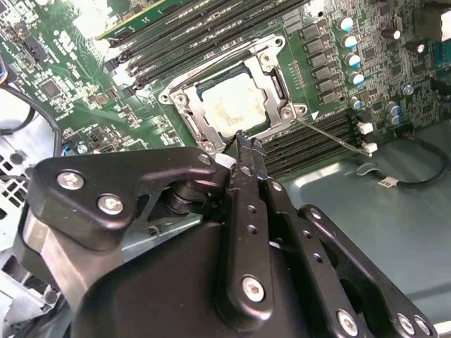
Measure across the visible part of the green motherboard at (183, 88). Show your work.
True size ≈ 31.9 cm
Edge pixels: (20, 88), (430, 88)
Size in pixels = 430 - 20 = 410 px
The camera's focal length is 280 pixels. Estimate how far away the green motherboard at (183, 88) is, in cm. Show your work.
Depth = focal length × true size / size in pixels = 280 × 31.9 / 410 = 21.8 cm
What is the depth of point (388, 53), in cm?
20.3
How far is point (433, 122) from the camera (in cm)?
23.5
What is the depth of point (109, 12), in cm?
18.4
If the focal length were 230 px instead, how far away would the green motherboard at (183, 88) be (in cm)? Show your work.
Depth = focal length × true size / size in pixels = 230 × 31.9 / 410 = 17.9 cm
